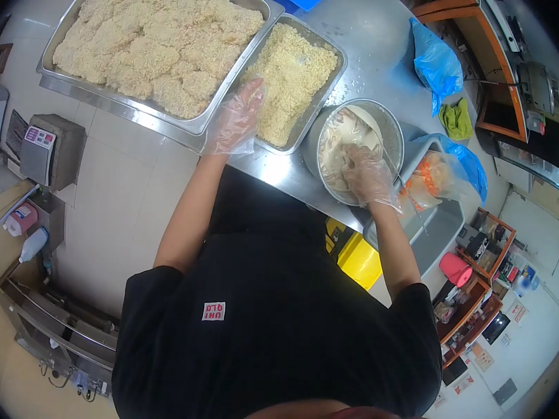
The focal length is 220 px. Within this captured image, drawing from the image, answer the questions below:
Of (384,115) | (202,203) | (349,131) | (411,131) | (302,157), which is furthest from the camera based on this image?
(411,131)

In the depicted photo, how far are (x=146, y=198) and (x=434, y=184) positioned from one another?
1635 millimetres

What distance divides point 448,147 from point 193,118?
0.668 metres

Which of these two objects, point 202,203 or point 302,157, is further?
point 302,157

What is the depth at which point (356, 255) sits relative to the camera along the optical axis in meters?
1.142

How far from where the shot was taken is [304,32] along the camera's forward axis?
367 millimetres

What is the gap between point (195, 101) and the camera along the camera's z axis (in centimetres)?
34.5

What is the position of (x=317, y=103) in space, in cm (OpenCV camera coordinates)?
(8.8, -24.3, 44.3)

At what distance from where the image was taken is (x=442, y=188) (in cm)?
51.5

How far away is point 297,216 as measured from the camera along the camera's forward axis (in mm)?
508

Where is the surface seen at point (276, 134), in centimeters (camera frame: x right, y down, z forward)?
(-0.7, -17.2, 47.1)

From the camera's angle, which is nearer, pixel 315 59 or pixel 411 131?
pixel 315 59

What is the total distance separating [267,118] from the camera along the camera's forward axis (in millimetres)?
459

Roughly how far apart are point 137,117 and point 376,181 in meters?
0.543

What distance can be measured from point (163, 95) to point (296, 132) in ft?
0.992

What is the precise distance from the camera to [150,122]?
15.72 inches

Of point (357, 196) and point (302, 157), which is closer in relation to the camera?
point (357, 196)

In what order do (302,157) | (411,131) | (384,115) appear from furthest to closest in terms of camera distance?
(411,131), (302,157), (384,115)

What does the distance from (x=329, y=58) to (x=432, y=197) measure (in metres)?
0.486

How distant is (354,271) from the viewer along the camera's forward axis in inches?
45.56

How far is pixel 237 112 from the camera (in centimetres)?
34.0

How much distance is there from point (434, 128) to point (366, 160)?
0.472 meters

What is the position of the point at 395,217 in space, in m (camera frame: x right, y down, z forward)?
(0.234, 0.014, 0.388)
